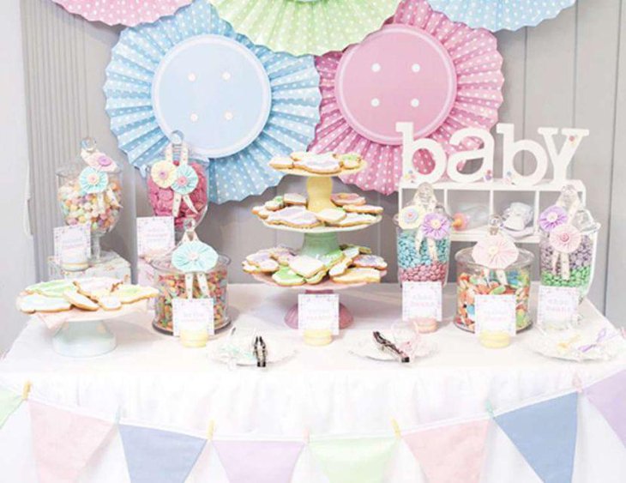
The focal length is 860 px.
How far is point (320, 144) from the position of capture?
203 cm

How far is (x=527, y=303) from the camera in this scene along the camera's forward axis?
1718mm

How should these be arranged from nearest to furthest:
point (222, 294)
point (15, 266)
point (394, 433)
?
point (394, 433) < point (222, 294) < point (15, 266)

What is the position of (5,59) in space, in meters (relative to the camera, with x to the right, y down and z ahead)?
(-0.71, -0.42, 1.99)

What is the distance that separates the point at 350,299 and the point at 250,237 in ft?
1.05

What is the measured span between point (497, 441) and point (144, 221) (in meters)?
0.85

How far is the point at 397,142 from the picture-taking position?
2.01 m

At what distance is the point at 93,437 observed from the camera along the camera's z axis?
1.45m

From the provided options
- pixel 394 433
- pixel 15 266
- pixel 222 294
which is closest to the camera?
pixel 394 433

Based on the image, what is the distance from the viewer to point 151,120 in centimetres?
200

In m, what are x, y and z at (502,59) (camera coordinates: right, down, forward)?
(0.44, -0.42, 2.00)

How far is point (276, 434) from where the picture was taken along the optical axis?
59.6 inches

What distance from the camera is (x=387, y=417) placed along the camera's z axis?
152 centimetres

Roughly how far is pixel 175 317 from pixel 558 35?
3.63 ft

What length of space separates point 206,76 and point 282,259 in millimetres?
528

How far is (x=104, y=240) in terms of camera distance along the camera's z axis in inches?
81.5

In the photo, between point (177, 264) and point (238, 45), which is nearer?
point (177, 264)

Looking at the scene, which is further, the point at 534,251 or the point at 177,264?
the point at 534,251

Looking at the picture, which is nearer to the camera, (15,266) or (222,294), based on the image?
(222,294)

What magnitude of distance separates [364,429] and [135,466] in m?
0.40

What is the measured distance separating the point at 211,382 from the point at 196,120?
725 mm

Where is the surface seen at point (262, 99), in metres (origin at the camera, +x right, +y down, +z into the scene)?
(-0.12, -0.33, 1.99)

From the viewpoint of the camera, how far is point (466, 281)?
66.9 inches
